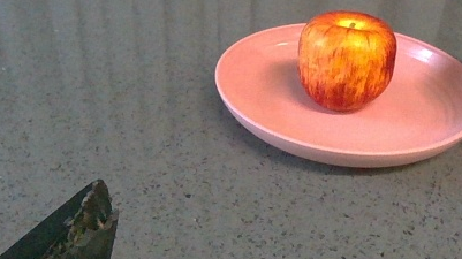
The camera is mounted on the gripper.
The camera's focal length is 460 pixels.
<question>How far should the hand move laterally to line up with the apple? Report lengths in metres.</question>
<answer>right by 0.053 m</answer>
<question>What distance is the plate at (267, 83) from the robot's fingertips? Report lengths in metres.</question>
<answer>0.269 m</answer>
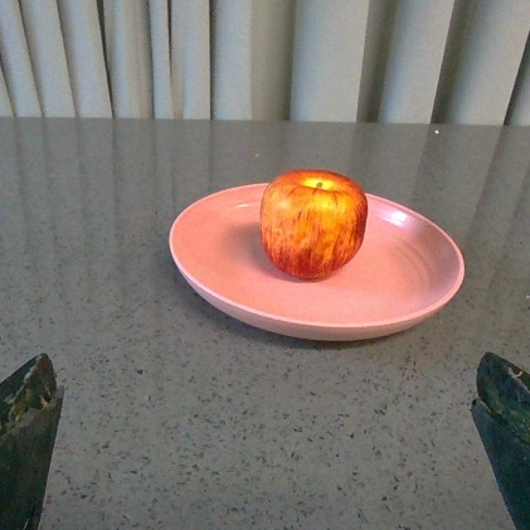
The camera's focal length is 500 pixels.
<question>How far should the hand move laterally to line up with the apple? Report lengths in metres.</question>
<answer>right by 0.052 m</answer>
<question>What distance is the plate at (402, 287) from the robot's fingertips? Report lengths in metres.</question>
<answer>0.257 m</answer>
